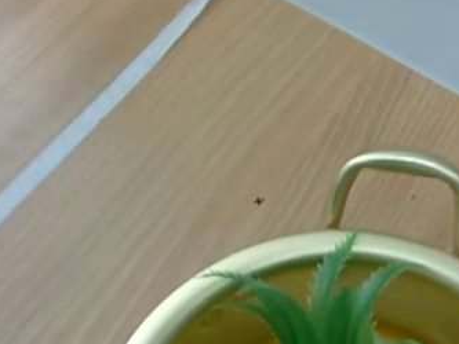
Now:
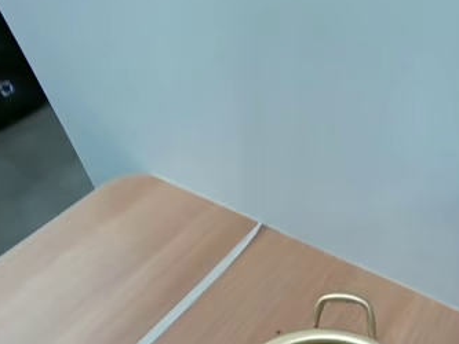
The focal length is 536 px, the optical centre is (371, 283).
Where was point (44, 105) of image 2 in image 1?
out of view
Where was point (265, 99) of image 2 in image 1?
out of view
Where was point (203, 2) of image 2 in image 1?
out of view
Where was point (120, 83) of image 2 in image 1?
out of view
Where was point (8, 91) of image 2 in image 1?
out of view
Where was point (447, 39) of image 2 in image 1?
out of view
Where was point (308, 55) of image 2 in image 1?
out of view
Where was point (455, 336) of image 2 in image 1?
out of view
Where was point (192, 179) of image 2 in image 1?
out of view
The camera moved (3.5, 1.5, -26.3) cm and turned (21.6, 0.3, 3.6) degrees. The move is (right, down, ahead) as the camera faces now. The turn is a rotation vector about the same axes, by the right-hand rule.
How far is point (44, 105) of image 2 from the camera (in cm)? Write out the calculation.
Same point in image 1: out of view, so can't triangulate
Estimated depth: about 210.0 cm
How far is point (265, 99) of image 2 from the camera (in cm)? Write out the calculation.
Same point in image 1: out of view, so can't triangulate
Estimated depth: about 48.7 cm
